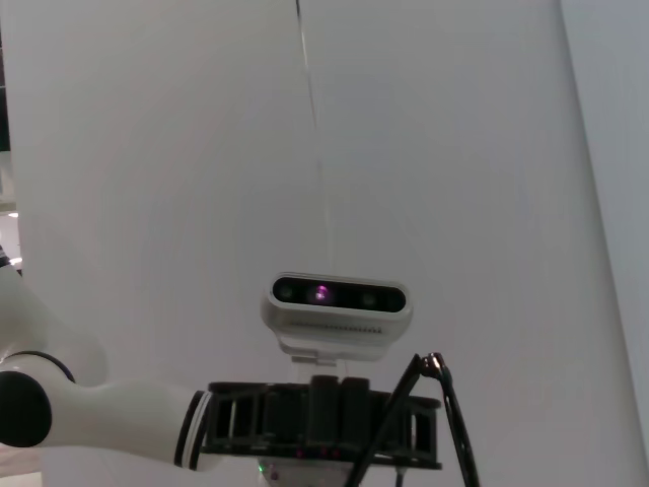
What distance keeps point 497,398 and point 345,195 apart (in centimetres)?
34.5

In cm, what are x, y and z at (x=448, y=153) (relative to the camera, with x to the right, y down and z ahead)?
(16.5, -12.9, 86.6)

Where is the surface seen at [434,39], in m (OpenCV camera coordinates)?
(0.146, -0.293, 0.877)

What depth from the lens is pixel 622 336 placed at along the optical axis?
0.861m

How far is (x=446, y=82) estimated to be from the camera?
0.874 m

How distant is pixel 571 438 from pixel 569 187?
348 millimetres

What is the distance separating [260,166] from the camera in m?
0.833

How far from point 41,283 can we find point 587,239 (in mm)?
737

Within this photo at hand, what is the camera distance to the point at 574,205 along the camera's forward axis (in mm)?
879

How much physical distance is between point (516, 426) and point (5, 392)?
0.635 m

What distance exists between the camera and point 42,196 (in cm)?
79.5

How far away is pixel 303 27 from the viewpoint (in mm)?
857

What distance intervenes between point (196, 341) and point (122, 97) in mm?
336

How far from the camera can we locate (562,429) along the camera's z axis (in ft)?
2.766

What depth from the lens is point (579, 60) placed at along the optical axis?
34.91 inches

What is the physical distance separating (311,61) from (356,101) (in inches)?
3.27

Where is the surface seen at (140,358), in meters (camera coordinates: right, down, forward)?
(-0.244, 0.145, 0.791)

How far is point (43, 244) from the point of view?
31.07 inches
